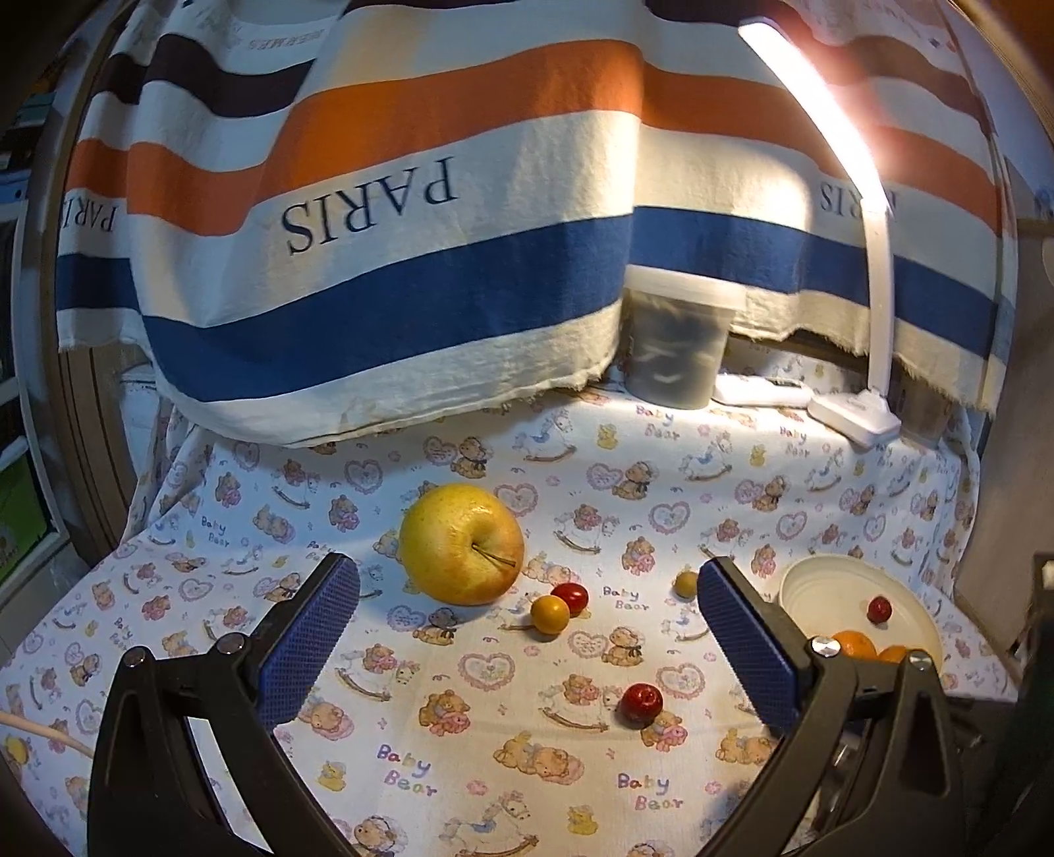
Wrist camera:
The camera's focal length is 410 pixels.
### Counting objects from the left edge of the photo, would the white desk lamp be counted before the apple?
no

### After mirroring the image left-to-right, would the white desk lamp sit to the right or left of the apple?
left

